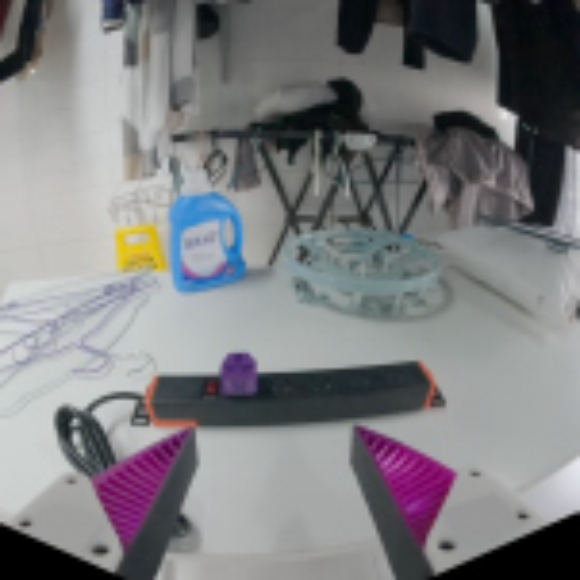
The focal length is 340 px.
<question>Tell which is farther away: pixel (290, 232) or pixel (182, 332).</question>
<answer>Pixel (290, 232).</answer>
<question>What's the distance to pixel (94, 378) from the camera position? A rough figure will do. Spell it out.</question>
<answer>Forty centimetres.</answer>
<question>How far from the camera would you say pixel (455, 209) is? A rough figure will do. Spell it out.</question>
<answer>One hundred twenty-one centimetres.</answer>
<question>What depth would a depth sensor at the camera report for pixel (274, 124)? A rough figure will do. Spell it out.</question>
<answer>One hundred twenty-seven centimetres.</answer>
